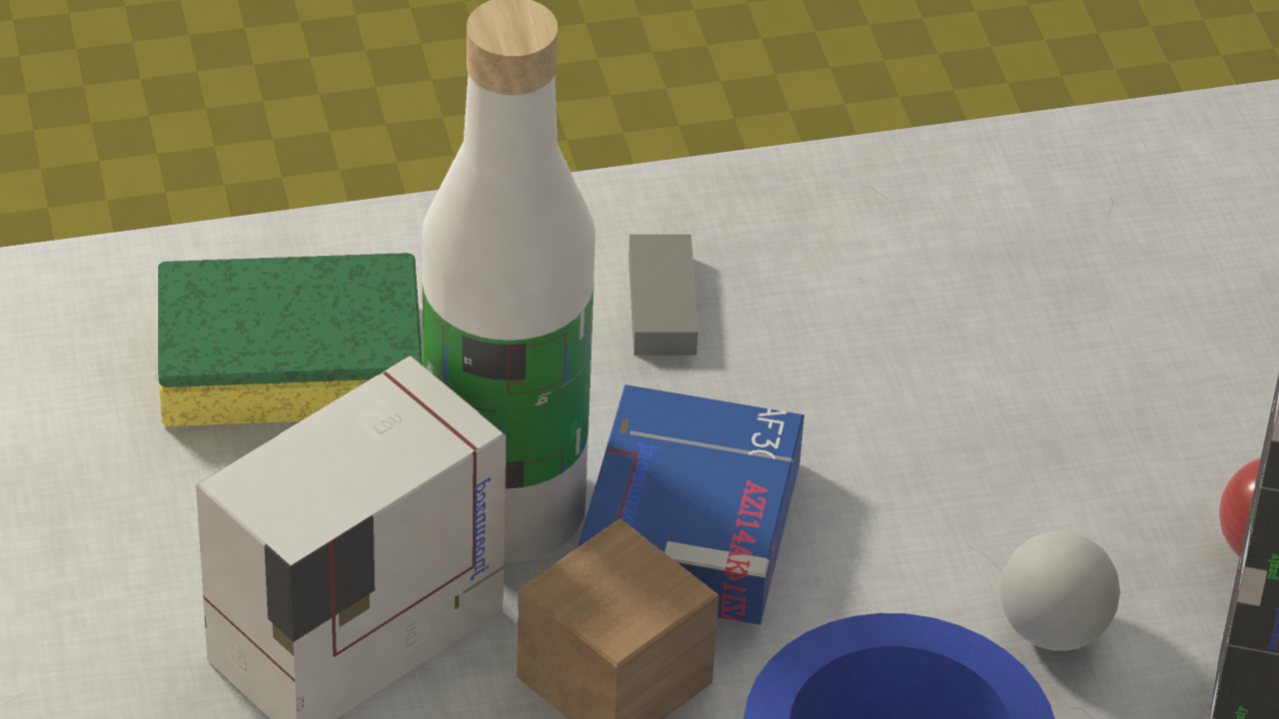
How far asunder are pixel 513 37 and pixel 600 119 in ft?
5.16

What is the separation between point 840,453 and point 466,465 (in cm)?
19.0

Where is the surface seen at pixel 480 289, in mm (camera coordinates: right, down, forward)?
(-54, -24, 1352)

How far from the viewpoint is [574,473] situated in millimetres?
1435

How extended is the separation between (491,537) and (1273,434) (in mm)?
288

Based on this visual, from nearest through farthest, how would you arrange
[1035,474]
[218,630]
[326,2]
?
[218,630] → [1035,474] → [326,2]

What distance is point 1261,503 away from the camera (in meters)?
1.29

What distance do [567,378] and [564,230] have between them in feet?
0.22

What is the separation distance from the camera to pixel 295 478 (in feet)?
4.42

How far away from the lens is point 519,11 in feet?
4.30

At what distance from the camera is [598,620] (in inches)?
53.76

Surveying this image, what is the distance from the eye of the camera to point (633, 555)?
1387 mm

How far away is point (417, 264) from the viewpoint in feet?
5.11

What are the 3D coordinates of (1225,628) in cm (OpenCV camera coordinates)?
(20.8, 9.6, 140.7)

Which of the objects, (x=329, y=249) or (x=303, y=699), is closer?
(x=303, y=699)

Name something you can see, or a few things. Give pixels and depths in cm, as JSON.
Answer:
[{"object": "ball", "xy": [1059, 590], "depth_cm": 139.9}, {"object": "box", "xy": [353, 545], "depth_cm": 133.9}]

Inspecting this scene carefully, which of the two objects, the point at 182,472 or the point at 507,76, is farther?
the point at 182,472

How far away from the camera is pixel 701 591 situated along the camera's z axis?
1377 mm
